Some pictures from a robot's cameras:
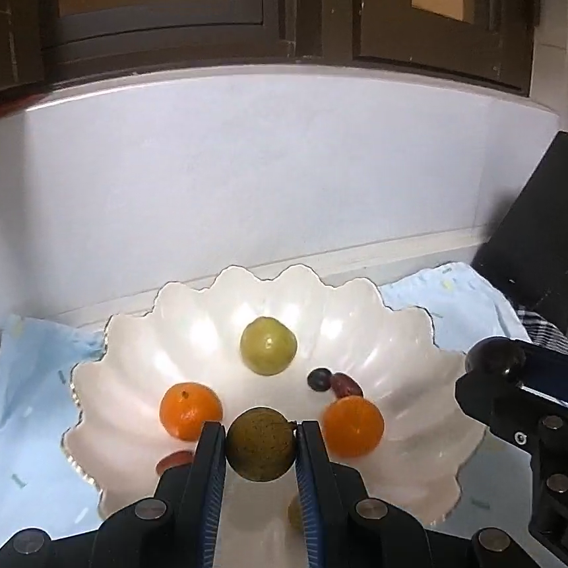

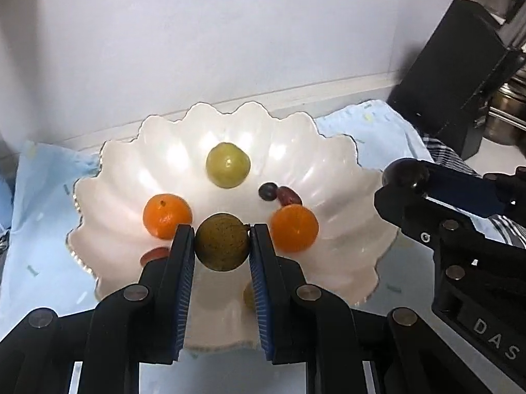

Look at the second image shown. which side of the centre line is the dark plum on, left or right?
right

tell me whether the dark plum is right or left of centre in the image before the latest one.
right

